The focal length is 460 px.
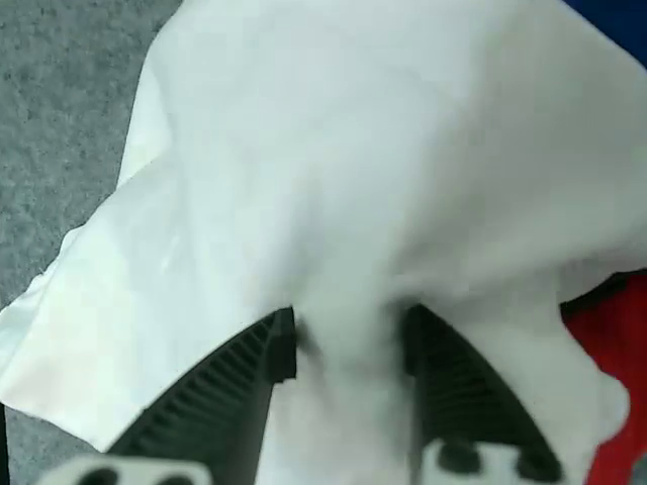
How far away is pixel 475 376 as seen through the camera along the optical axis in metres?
0.10

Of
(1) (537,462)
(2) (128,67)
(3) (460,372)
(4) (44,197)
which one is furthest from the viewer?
(4) (44,197)

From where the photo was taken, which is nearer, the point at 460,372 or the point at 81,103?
the point at 460,372

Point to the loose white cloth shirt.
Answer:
(385, 172)

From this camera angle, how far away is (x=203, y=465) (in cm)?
7.9

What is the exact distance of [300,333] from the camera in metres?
0.14

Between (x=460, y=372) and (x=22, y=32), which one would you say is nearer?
(x=460, y=372)

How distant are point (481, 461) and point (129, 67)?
0.826 ft

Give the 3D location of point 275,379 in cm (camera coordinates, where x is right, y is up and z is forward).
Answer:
(-1.2, -3.6, 12.0)

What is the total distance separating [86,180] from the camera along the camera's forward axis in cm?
26.2

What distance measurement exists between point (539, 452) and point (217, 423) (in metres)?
0.06

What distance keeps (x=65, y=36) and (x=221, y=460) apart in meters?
0.27

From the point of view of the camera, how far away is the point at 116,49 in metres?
0.25

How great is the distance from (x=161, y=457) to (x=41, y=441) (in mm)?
271

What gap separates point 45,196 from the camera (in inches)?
10.75

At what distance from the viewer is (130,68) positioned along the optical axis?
0.25 metres

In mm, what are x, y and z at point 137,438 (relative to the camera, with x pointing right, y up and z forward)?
(-33, -35, 83)

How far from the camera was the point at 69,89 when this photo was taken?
261mm
